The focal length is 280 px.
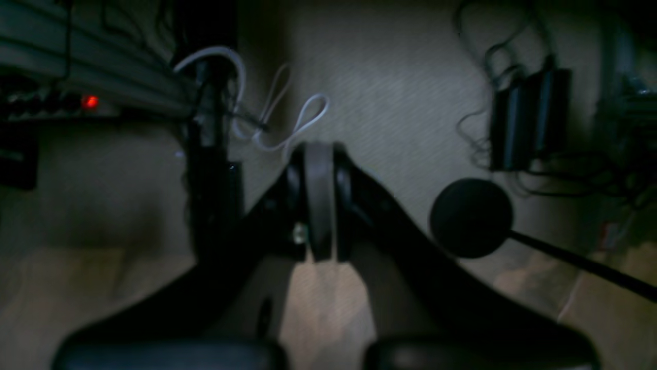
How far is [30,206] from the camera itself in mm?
553

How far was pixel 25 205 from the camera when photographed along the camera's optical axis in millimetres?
552

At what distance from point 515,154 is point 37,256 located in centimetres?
99.0

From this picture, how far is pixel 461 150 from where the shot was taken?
1.869ft

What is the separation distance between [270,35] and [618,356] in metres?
1.097

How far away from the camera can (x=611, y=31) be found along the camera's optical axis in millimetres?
532

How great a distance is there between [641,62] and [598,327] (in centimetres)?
59.8

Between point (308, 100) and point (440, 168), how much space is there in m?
0.294

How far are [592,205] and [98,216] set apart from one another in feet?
3.460

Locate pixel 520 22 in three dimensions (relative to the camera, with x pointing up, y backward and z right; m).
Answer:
(0.315, -0.538, 0.370)

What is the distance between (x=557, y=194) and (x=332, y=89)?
0.529 meters

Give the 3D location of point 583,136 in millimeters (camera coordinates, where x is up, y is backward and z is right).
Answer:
(100, -572, 523)

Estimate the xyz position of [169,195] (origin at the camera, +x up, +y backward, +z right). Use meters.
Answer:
(-0.021, -0.580, -0.330)

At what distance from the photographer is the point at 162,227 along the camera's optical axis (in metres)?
0.587

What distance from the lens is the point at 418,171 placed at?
0.567m

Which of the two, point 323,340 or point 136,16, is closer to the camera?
point 136,16

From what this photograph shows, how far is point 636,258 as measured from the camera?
643 mm

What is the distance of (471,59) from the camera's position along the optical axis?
544 mm

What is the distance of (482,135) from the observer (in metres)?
0.569

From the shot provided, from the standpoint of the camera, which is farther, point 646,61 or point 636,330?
point 636,330

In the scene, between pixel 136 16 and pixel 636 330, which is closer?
pixel 136 16
